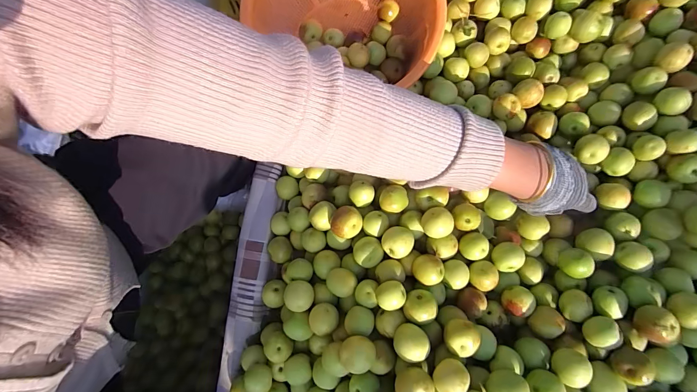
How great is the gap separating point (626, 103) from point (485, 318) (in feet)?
1.065

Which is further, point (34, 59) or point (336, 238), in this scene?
point (336, 238)

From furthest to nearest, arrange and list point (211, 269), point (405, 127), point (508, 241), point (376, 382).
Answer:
point (211, 269) > point (508, 241) > point (376, 382) > point (405, 127)

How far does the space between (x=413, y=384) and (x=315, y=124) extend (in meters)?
0.253

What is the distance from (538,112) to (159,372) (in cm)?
75.8

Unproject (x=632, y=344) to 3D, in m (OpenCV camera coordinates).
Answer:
(0.286, 0.149, 0.337)

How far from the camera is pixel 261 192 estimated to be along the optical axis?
459mm

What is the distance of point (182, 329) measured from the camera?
2.083ft

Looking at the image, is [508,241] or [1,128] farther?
[508,241]

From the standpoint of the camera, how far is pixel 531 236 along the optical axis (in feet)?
1.280

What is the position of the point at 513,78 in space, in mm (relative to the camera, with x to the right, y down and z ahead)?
(222, -158, 450)

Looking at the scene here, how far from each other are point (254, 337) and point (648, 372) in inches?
16.21

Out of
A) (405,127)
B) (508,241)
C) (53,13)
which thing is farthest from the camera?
(508,241)

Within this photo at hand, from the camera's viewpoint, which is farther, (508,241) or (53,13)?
(508,241)

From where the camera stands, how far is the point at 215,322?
635 mm

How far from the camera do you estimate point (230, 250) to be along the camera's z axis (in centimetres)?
68.1

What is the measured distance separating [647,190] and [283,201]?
0.445 meters

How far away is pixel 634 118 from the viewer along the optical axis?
40.3 cm

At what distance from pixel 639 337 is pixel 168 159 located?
56.9 centimetres

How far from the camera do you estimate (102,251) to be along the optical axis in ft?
0.776

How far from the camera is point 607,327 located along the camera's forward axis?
0.333 metres

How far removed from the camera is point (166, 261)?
0.680 m

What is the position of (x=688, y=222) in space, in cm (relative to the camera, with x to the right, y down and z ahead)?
(36.8, 2.9, 36.2)
